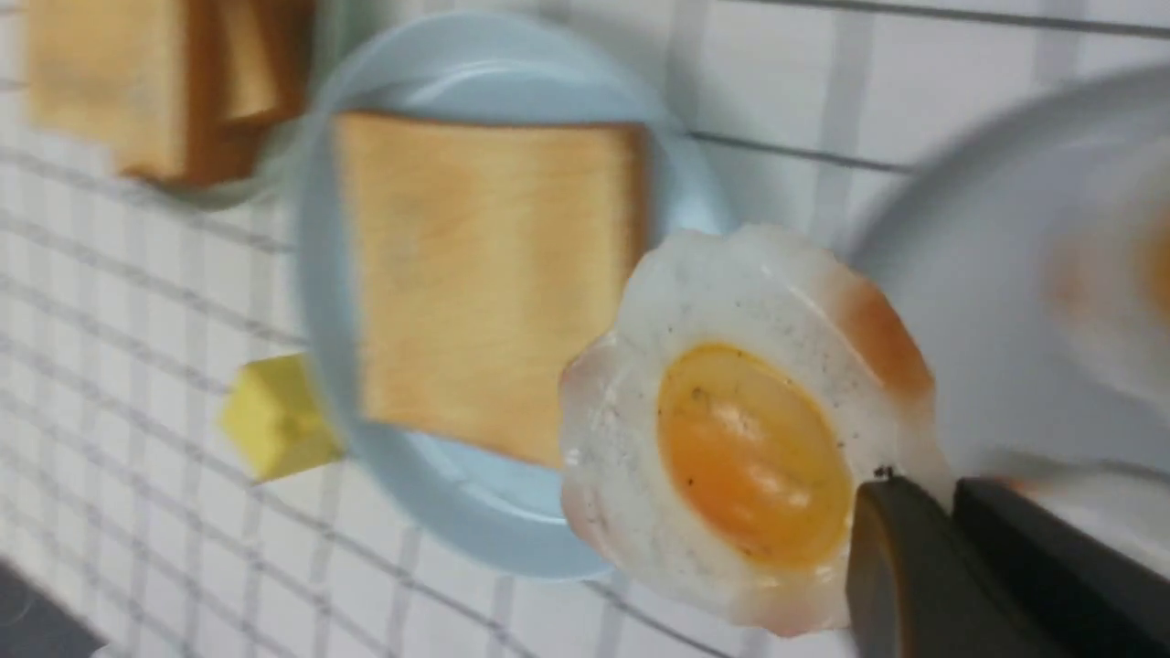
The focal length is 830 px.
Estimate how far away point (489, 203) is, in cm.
28.8
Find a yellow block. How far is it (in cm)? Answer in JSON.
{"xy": [274, 423], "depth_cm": 34.6}
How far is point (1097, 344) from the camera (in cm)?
21.4
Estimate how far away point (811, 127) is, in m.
0.252
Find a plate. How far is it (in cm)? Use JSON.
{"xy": [956, 238], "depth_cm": 23.1}
